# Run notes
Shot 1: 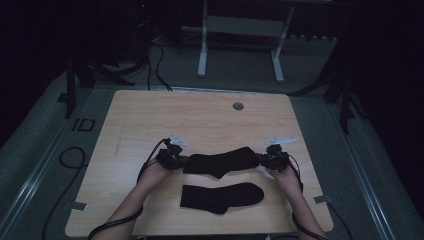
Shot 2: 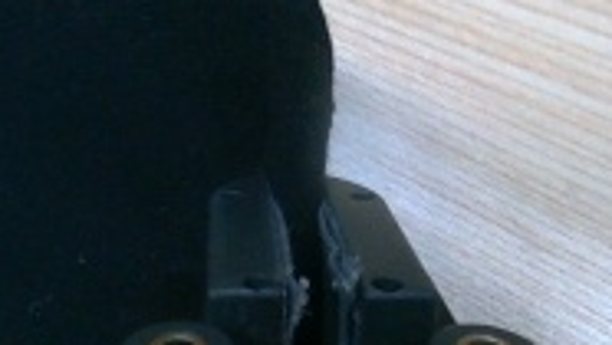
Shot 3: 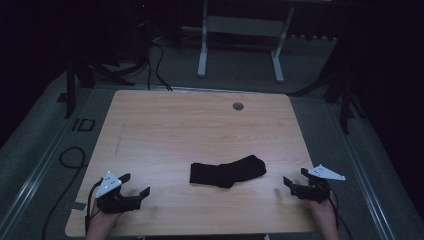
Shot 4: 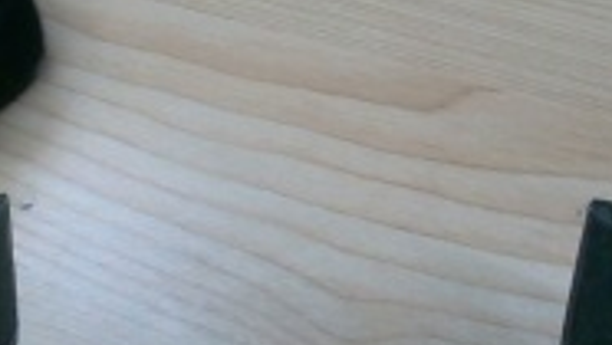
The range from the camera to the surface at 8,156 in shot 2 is 13 cm.
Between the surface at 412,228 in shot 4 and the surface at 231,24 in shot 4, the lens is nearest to the surface at 412,228 in shot 4.
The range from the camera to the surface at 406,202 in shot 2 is 14 cm.
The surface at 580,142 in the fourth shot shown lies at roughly 17 cm from the camera.
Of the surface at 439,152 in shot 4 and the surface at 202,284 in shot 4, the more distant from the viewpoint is the surface at 439,152 in shot 4.
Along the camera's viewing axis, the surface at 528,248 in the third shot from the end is 14 cm out.
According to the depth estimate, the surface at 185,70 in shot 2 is 13 cm from the camera.
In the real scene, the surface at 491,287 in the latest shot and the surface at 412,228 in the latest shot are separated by 2 cm, point to point.
